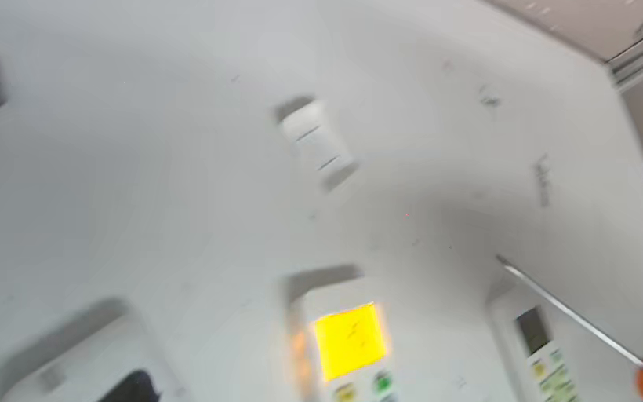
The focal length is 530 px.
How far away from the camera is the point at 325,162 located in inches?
14.27

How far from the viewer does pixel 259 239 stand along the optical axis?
12.59 inches

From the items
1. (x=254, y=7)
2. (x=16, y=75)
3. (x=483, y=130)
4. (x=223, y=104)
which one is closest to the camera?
(x=16, y=75)

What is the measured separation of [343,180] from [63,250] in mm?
164

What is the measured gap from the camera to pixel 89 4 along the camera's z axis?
0.310 m

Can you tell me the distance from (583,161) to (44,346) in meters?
0.538

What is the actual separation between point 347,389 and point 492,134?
0.285 metres

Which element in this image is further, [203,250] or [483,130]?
[483,130]

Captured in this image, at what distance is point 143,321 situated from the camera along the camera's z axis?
27.4cm

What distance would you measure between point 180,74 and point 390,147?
0.529 ft

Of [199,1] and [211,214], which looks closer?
[211,214]

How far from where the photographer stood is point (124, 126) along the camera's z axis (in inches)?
11.77

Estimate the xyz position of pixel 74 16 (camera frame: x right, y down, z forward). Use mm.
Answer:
(-133, -96, 304)

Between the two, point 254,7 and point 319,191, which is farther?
point 254,7

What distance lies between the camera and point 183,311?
0.938ft

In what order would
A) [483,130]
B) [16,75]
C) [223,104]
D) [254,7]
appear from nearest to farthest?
[16,75] < [223,104] < [254,7] < [483,130]

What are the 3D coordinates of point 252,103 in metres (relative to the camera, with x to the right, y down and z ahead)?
(-0.043, -0.061, 0.349)

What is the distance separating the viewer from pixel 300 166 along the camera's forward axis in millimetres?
353

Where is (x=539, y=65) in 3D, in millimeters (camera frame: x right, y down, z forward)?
(271, -156, 610)

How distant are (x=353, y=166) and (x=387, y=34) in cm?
14.7

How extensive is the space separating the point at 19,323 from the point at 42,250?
0.092ft

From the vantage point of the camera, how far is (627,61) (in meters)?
0.762

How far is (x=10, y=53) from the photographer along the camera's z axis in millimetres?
280
